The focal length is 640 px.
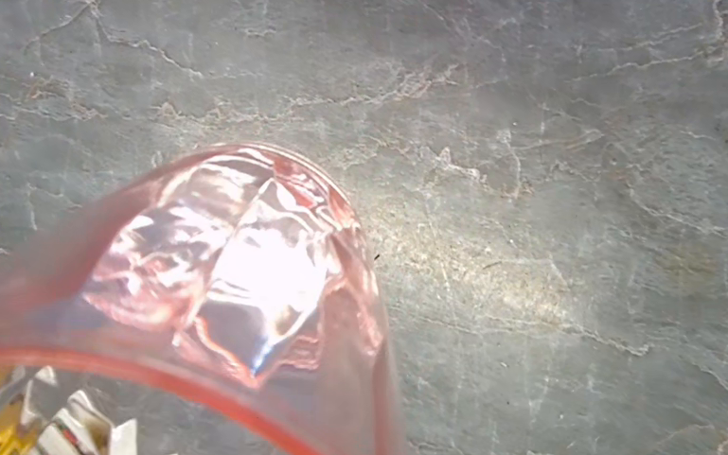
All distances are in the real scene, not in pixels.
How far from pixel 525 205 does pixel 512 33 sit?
0.213 ft

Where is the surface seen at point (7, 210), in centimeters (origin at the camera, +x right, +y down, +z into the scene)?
(-17.8, -1.0, 33.2)

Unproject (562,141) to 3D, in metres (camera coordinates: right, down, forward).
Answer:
(0.078, -0.032, 0.243)

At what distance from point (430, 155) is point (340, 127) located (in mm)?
40

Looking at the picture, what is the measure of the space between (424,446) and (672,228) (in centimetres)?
14.7

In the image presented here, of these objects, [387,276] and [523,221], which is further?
[387,276]

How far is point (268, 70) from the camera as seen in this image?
26.7cm

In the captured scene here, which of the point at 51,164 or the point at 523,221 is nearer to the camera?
the point at 523,221

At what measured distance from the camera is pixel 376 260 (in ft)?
0.925

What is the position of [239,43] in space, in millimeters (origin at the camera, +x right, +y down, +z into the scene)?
(-52, -74, 267)

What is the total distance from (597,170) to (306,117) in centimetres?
12.1

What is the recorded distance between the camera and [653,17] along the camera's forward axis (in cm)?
21.9

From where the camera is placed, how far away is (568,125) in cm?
24.0

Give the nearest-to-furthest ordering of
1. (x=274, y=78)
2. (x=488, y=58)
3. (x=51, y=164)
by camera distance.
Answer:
(x=488, y=58), (x=274, y=78), (x=51, y=164)

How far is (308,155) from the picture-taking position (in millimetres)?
274

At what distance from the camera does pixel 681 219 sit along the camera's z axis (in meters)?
0.241

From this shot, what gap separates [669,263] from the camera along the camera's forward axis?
0.812ft

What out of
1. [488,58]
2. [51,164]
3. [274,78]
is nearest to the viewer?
[488,58]

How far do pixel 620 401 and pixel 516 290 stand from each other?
6.3 centimetres

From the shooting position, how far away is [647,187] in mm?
240

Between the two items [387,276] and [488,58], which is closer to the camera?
[488,58]

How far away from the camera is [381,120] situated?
26.0 cm

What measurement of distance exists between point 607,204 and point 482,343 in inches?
3.11
